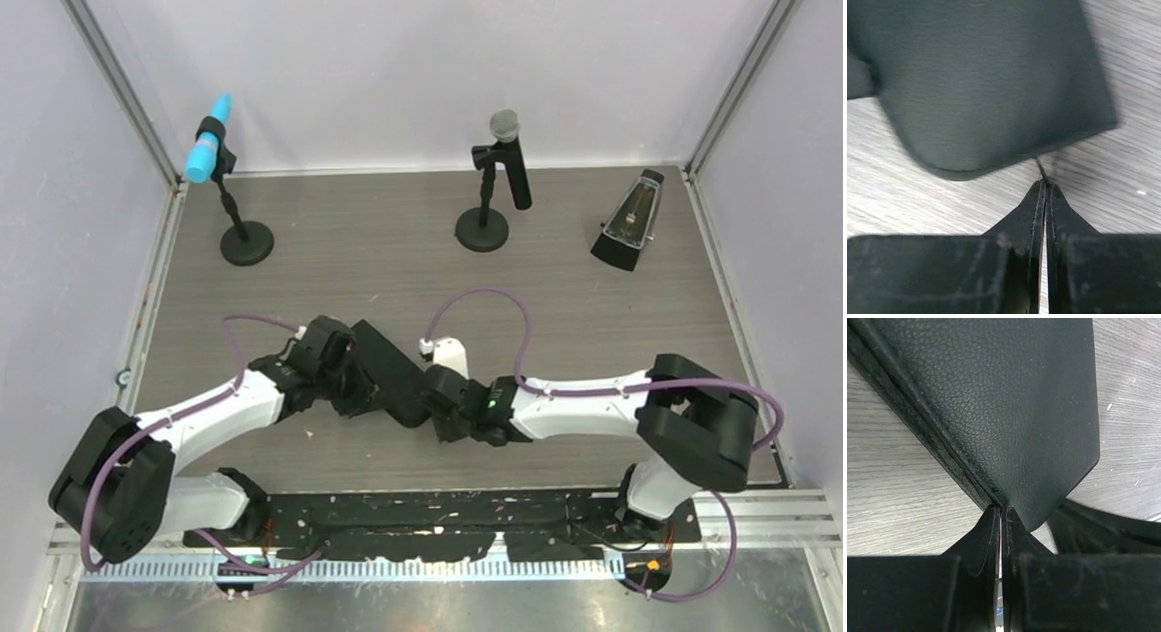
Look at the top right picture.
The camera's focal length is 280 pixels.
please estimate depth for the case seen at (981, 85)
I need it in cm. 12.0cm
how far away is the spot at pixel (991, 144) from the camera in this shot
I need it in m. 0.127m
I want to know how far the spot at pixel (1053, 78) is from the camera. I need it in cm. 11.6cm
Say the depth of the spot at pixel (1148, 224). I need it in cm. 13.8cm
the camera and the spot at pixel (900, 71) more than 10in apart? No
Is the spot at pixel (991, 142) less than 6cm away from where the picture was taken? No
